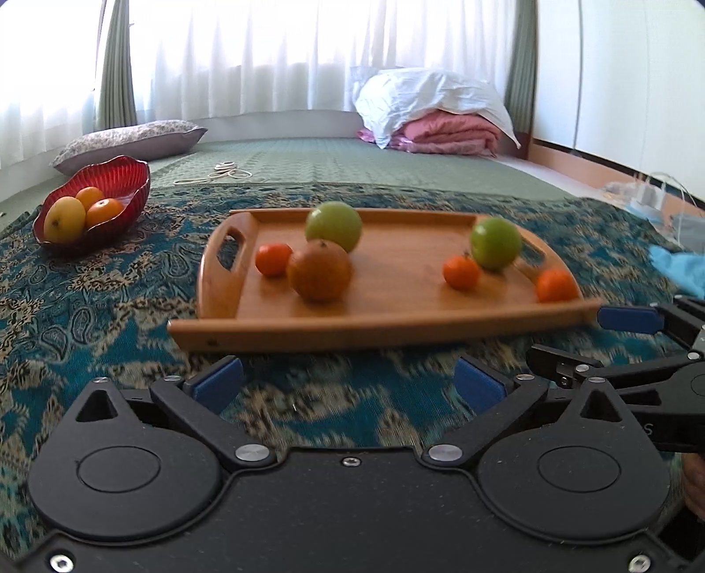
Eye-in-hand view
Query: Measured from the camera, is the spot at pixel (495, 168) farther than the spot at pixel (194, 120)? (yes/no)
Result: No
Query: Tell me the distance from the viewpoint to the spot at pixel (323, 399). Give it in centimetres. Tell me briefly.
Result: Depth: 19.0cm.
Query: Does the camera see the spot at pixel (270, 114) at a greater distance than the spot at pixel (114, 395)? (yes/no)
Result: Yes
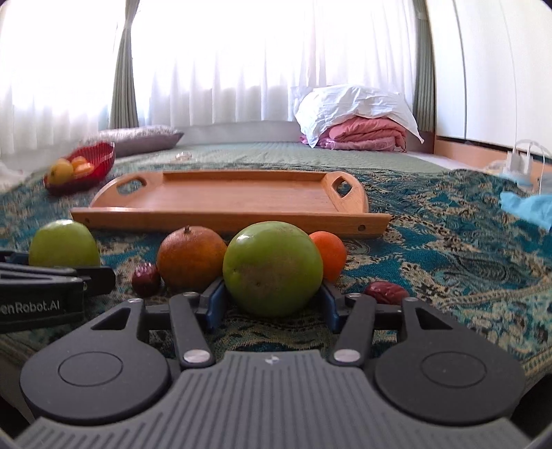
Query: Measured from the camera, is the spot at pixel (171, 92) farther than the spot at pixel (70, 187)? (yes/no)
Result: Yes
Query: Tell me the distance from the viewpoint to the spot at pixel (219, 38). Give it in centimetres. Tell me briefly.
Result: Depth: 148.0cm.
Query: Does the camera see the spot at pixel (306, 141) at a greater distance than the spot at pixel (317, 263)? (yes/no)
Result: Yes
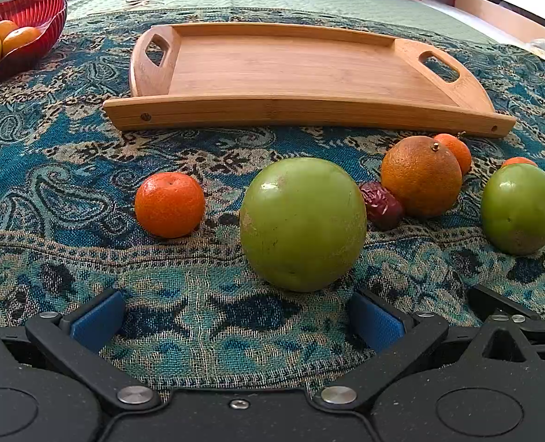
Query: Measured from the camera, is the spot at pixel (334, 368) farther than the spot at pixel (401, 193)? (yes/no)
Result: No
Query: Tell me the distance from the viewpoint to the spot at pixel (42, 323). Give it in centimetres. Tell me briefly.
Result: Depth: 7.8cm.
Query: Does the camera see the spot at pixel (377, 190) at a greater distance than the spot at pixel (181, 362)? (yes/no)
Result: Yes
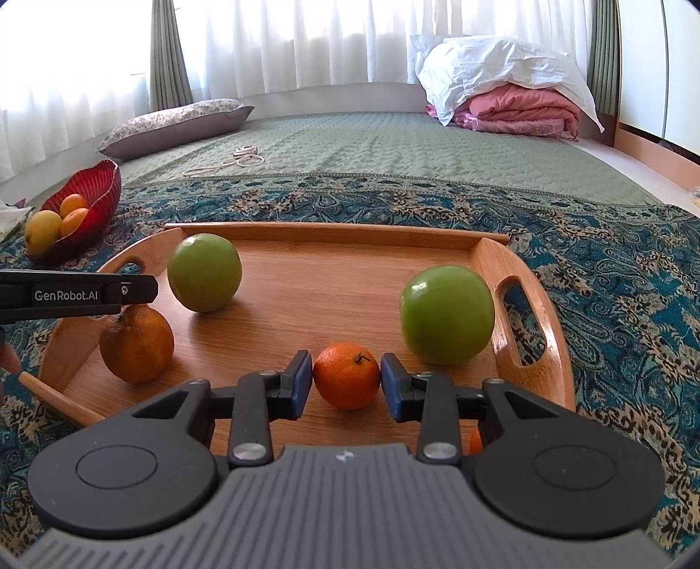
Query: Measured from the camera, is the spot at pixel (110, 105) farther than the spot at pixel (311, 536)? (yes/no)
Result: Yes
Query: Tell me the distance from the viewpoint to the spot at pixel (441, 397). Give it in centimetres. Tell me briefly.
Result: Depth: 8.2cm.
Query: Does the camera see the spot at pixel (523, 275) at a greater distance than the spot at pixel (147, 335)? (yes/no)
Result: Yes
